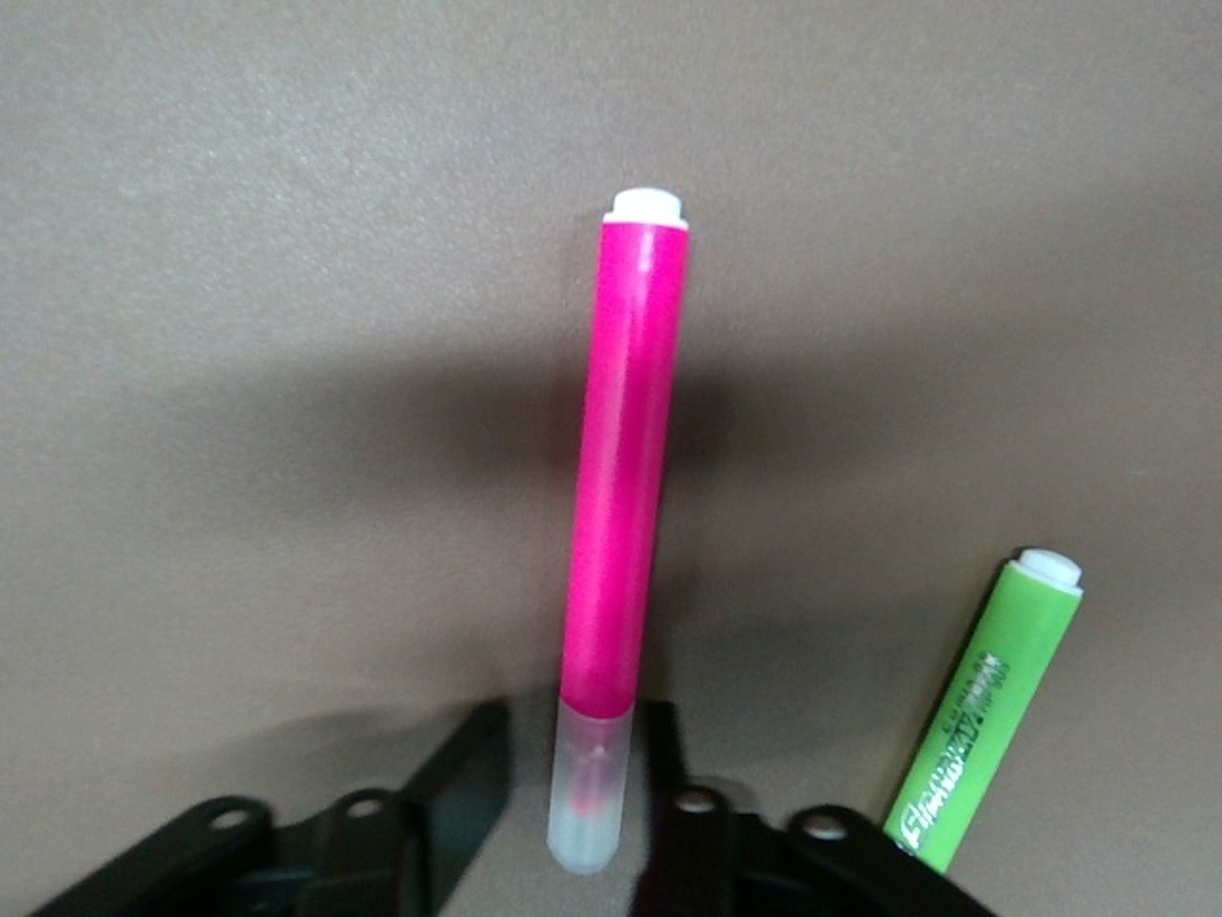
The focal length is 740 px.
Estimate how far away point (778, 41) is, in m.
0.130
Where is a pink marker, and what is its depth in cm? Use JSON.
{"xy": [642, 253], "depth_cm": 12.3}
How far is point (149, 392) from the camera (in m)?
0.127
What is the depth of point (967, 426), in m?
0.152
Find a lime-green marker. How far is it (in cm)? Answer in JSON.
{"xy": [1037, 593], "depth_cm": 15.2}
